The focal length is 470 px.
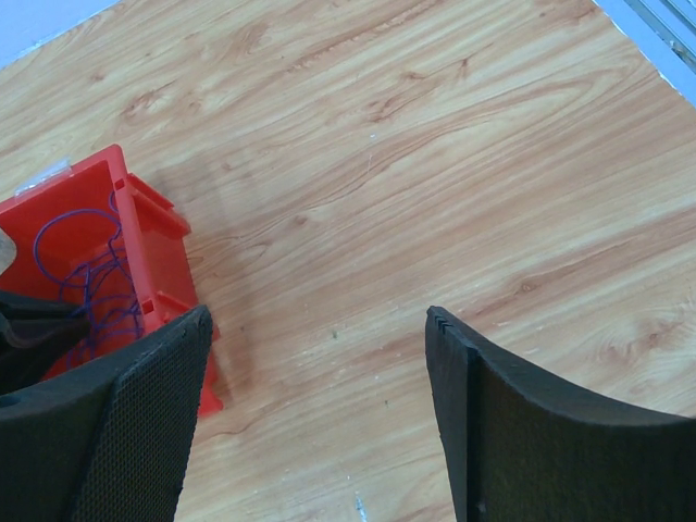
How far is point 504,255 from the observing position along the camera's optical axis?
0.974ft

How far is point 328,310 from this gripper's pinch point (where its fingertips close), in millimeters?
165

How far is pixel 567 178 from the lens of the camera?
303 millimetres

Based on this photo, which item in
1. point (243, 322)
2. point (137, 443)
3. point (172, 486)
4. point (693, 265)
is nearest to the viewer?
point (137, 443)

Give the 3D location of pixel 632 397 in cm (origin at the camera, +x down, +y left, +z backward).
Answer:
(7.4, -15.4, -25.5)

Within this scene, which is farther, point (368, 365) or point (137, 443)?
point (368, 365)

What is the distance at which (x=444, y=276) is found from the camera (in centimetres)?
30.2

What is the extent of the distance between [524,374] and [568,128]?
0.895 feet

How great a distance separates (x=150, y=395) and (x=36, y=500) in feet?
0.122

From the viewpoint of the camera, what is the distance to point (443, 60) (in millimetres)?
356

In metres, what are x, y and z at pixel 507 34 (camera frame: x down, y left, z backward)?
(-0.170, -0.119, -0.350)

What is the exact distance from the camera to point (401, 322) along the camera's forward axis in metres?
0.299

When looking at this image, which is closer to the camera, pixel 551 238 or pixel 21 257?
pixel 551 238

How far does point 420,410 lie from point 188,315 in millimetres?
187

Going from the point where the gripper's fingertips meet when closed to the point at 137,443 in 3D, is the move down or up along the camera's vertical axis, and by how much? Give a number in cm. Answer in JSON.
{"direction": "down", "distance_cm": 1.8}

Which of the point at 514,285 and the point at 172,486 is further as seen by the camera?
the point at 514,285

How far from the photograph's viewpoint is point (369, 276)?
31.4 cm

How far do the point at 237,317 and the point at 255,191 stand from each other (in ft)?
0.321

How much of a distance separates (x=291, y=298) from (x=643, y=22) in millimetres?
324

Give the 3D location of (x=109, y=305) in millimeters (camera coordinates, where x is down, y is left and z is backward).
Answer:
(34, 184, -354)

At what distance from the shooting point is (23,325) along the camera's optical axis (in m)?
0.238

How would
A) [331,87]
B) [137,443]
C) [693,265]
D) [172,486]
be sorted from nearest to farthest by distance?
[137,443], [172,486], [693,265], [331,87]

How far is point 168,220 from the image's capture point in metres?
0.331

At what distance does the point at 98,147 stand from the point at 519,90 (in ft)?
1.179

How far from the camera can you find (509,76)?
0.338 m

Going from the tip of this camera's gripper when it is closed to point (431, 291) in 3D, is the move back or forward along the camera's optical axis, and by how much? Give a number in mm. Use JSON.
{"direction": "forward", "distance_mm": 151}

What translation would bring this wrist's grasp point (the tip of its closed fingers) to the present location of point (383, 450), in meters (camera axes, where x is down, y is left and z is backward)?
(0.093, -0.030, -0.127)
